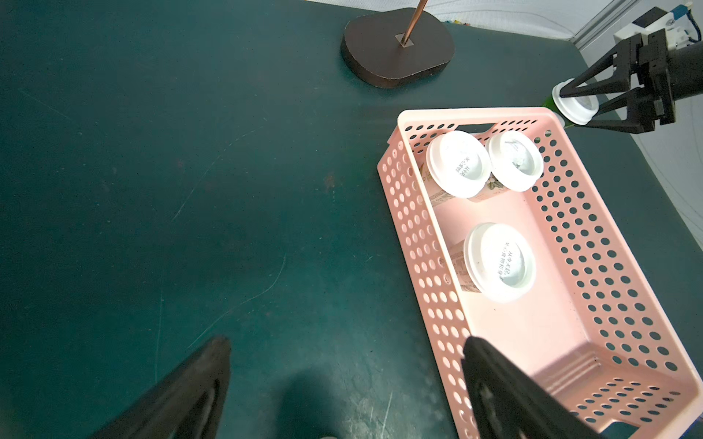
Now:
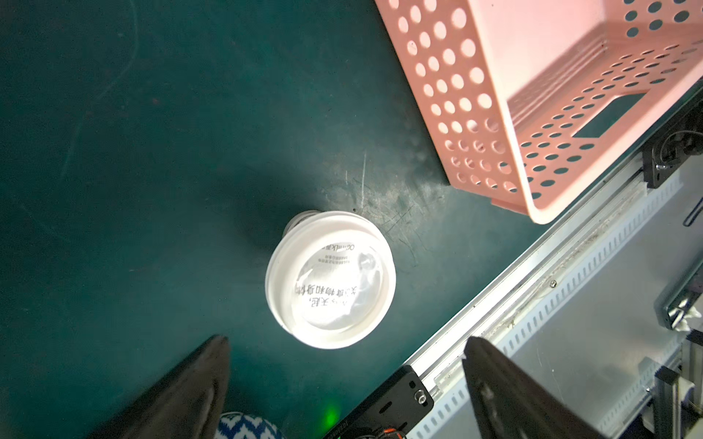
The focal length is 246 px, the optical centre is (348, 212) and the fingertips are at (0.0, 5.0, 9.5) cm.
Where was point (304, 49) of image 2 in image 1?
[364, 306]
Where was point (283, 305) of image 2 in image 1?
out of view
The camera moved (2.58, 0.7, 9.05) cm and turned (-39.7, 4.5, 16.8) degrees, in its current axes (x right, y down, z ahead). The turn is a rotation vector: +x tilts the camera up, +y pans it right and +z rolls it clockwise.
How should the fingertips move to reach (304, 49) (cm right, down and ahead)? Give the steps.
In image 1: (364, 306)
Lens distortion: small, but non-square pixels can throw off triangulation
Depth ~ 16.9 cm
Right of the camera ~ -3.0 cm
Down from the camera ~ -10.5 cm
Offset = (right, down, depth) - fingertips = (-3.0, -10.5, 16.9) - (0.0, 5.0, 9.5) = (-3.0, -15.5, 7.4) cm
Is that point where the fingertips would close? no
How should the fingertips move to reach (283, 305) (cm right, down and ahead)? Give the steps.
In image 1: out of view, so can't triangulate
Depth ~ 12.0 cm
Right of the camera ~ -3.1 cm
Down from the camera ~ 4.2 cm
Offset = (right, down, depth) - fingertips = (-3.1, 4.2, 12.0) - (0.0, 5.0, 9.5) = (-3.1, -0.8, 2.5) cm
Is that point where the fingertips would close? no
